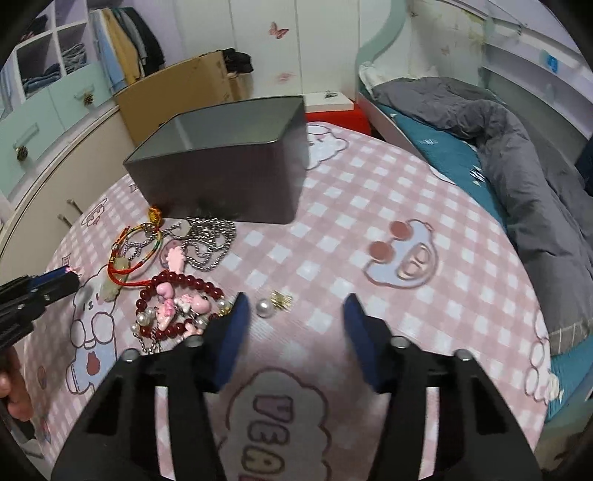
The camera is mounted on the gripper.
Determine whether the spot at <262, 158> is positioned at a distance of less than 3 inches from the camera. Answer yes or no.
No.
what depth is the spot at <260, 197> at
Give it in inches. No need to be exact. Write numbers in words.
Six inches.
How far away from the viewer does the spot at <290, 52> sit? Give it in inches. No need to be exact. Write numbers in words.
Forty-three inches.
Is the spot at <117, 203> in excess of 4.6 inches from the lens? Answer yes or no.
Yes.
